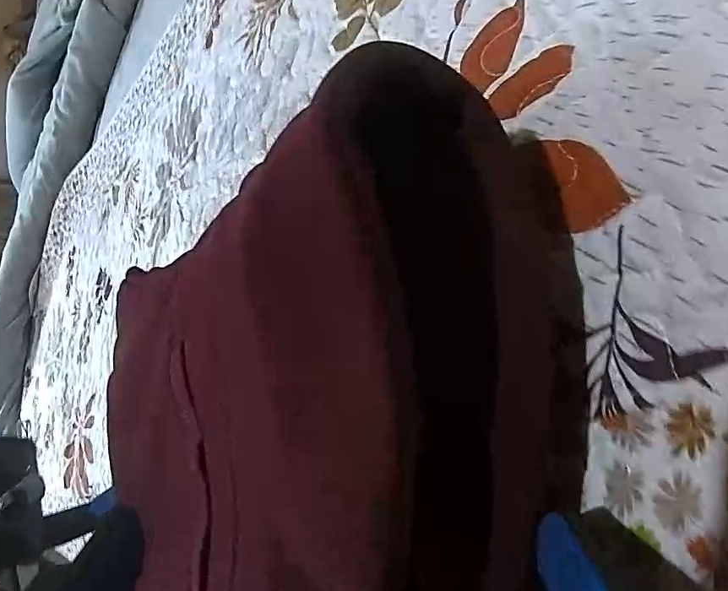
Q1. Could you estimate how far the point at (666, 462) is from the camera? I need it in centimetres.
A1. roughly 11.3 cm

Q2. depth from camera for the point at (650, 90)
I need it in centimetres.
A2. roughly 13.0 cm

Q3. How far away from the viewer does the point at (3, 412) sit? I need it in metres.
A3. roughly 1.038 m

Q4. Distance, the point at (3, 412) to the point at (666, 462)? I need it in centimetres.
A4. roughly 135.6 cm

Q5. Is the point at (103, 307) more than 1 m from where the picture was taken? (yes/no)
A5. no

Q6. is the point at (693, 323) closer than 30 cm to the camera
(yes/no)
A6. yes

